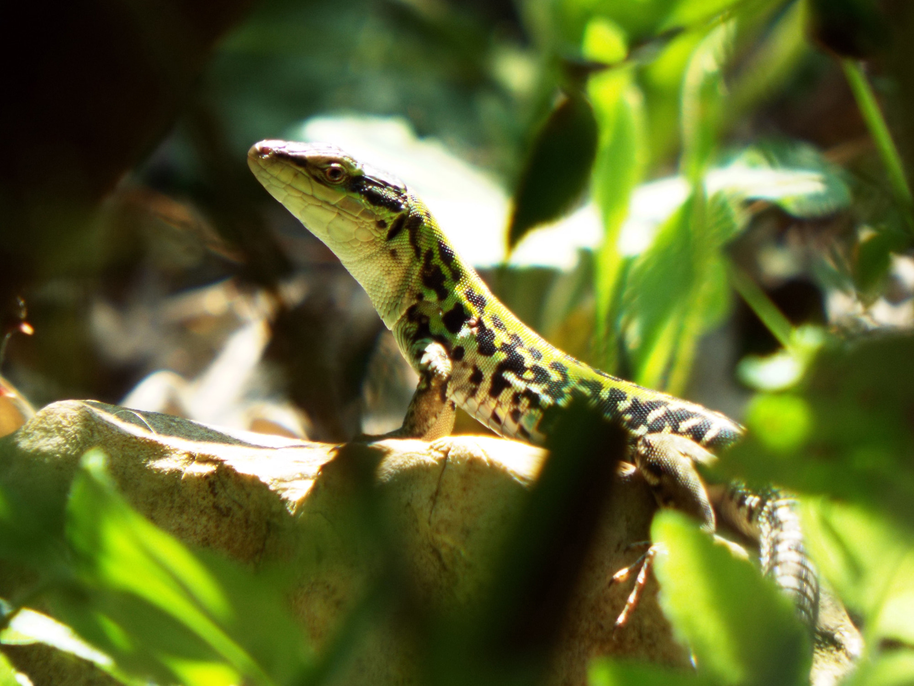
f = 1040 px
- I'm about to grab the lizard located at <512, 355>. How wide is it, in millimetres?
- 16 millimetres
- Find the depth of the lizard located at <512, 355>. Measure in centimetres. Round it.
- 11 centimetres
